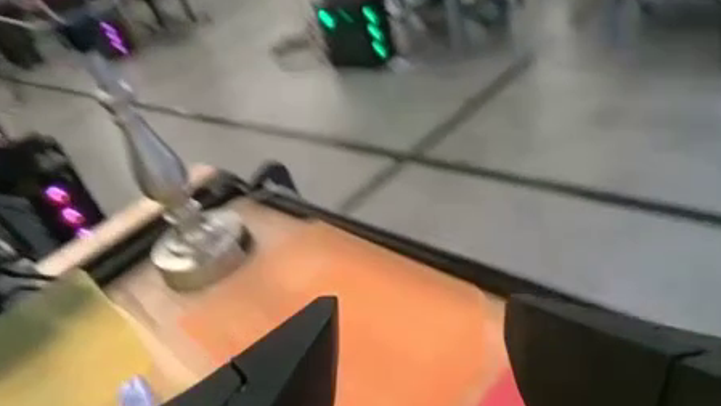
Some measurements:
> How far away does point x=391, y=156 sit from the point where this was shot? (in m) Answer in JSON.
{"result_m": 2.66}
> Depth estimate for point x=471, y=53, please. (in m) Answer in JSON.
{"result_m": 3.51}
> If you measured straight from point x=440, y=151 to point x=391, y=156 with a ruler, what would you get? (in m) Answer in JSON.
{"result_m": 0.26}
> What distance separates point x=65, y=71 from the camera? (in m) Answer in JSON.
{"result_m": 5.57}
> Estimate how far from the lens point x=599, y=251 is. (in m) Answer in JSON.
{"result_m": 1.71}
